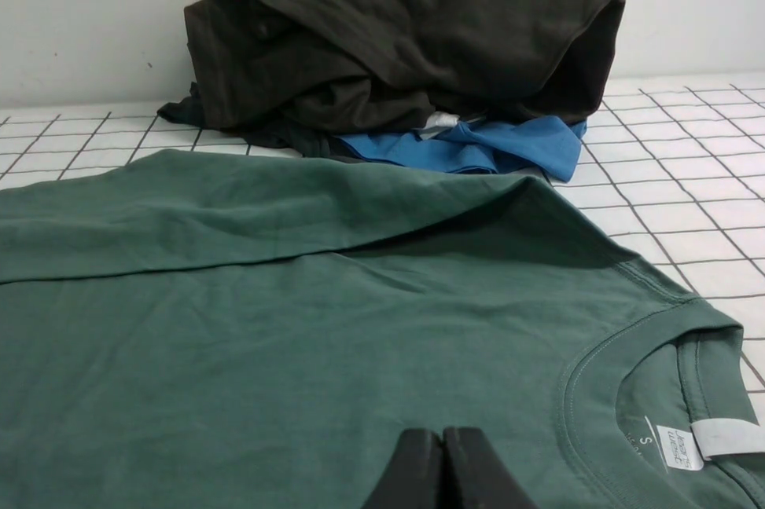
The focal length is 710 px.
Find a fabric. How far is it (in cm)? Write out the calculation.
Location: (489, 146)
Edges: (356, 134), (580, 150)
Size in the image = √((580 − 356)² + (150 − 134)²) = 225 px
Actual size ≈ 18.2 cm
Distance = focal length × actual size / size in the image = 710 × 18.2 / 225 = 57.4 cm
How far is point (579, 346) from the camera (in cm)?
37.9
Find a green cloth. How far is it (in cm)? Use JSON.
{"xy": [193, 319], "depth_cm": 41.1}
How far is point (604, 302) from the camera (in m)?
0.411
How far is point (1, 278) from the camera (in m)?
0.448
